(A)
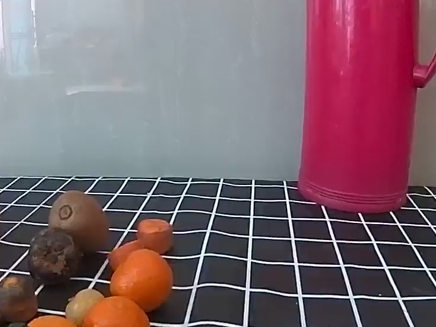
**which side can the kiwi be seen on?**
Left

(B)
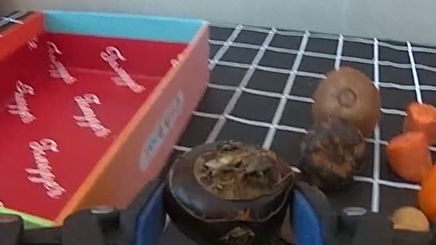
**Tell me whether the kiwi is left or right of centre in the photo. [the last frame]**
Right

